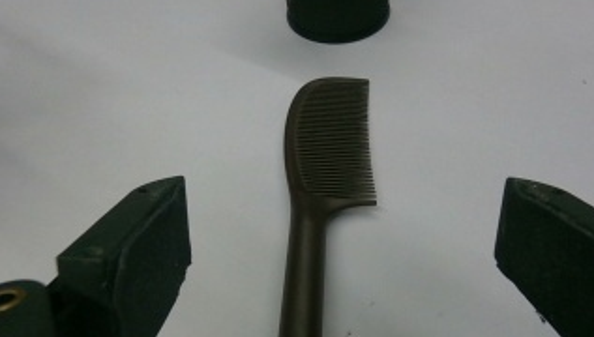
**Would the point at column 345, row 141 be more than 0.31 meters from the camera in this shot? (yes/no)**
no

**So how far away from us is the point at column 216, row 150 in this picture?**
around 0.255 meters

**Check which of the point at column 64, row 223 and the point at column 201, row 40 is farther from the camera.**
the point at column 201, row 40

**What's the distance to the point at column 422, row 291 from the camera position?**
around 0.189 meters

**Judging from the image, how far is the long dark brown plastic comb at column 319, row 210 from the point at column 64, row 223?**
around 0.146 meters

